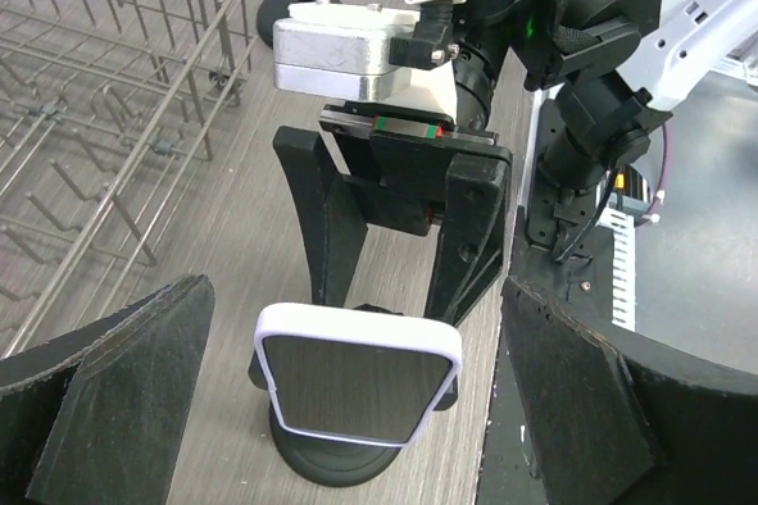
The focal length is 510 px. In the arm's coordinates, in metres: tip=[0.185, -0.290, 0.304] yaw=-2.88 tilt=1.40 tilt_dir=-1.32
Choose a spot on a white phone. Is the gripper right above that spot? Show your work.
White phone: at (361, 377)
Spot straight below the gripper: (317, 427)
Offset right in the picture: about 0.008 m
Offset up in the picture: about -0.013 m (as if seen from straight overhead; perspective puts the point's pixel above the landing spot)
Picture right, in the arm's axes = (cos(yaw), sin(yaw)) = (cos(-2.88), sin(-2.88)) = (-0.966, -0.259)
Picture up, in the arm's axes = (-sin(yaw), cos(yaw)) = (0.259, -0.966)
Move = offset right * picture right + offset up * picture up = 0.008 * (-0.966, -0.259) + (-0.013) * (0.259, -0.966) = (-0.011, 0.010) m
Goal = tip + move = (0.185, -0.290) + (-0.011, 0.010) = (0.174, -0.280) m
Distance to move = sqrt((-0.011)^2 + 0.010^2) = 0.015 m
Lined up (within 0.02 m)? 0.015 < 0.02, so yes
